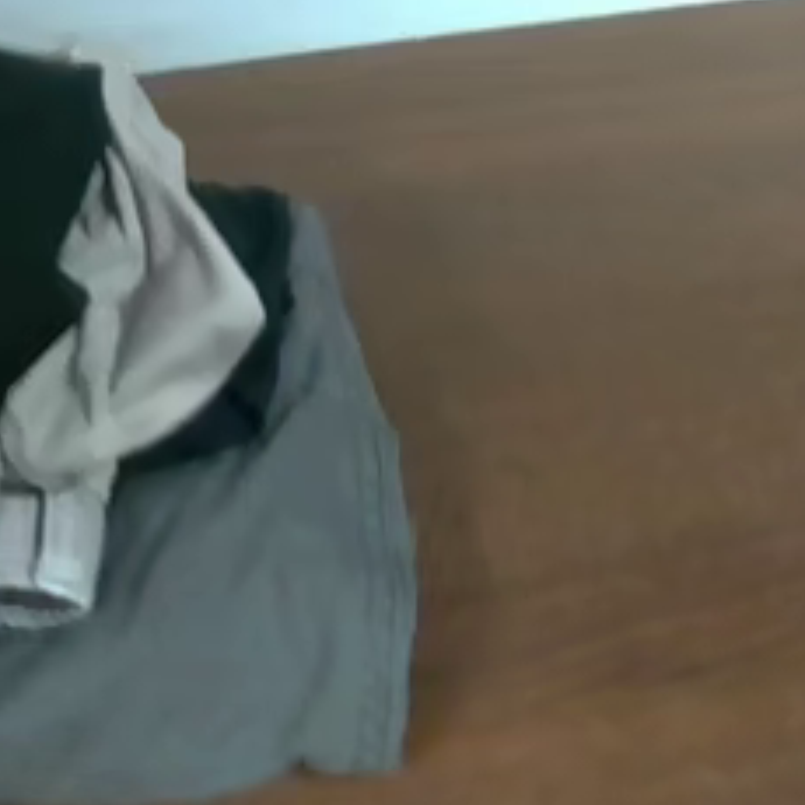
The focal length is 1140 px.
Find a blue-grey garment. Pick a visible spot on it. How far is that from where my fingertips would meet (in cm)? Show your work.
Where the fingertips would meet: pixel (410, 747), depth ≈ 9.5 cm
Blue-grey garment: pixel (225, 677), depth ≈ 27.7 cm
Forward = object depth − fingertip depth = 27.7 − 9.5 = 18.2 cm
Right of the fingertips ≈ -4.7 cm
Down from the fingertips ≈ 4.7 cm
Straight-line distance = √(forward² + right² + down²) = √(18.2² + (-4.7)² + 4.7²) = 19.4 cm
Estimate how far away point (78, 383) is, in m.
0.27
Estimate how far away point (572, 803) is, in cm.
29.0
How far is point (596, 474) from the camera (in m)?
0.38
